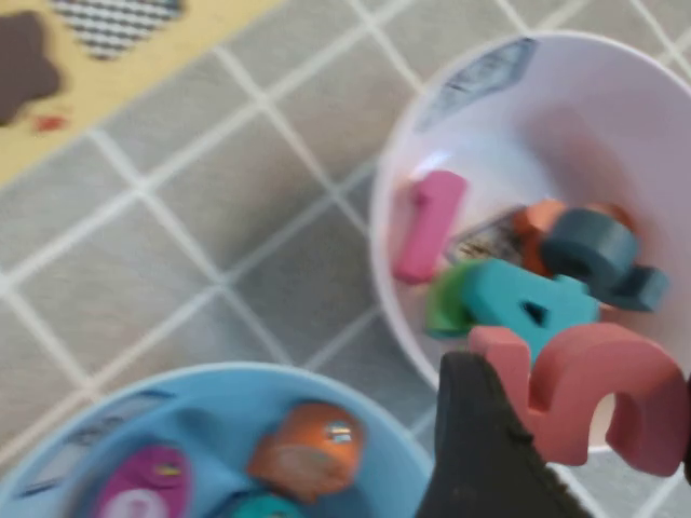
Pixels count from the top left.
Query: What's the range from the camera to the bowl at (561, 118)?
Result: about 222 millimeters
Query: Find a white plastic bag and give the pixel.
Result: not in view
